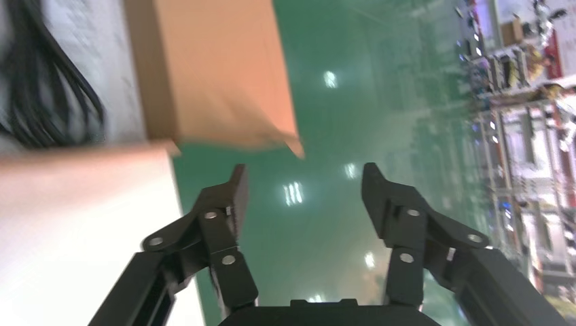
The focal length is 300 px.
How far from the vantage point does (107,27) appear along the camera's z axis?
8.12 inches

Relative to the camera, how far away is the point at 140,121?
8.60 inches

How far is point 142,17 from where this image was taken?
21.5cm

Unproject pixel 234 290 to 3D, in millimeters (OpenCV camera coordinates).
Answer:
(-15, 34, 80)

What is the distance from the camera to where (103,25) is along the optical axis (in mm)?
204

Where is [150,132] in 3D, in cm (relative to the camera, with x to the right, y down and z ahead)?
(-10.4, -2.5, 22.0)

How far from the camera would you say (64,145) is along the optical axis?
179 millimetres

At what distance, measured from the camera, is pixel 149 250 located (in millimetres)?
94

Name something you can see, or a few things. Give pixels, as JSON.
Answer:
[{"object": "lid", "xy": [203, 75]}, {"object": "cable", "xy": [41, 81]}]

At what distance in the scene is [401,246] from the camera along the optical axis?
0.308 ft

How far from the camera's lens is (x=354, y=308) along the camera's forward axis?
0.070 metres
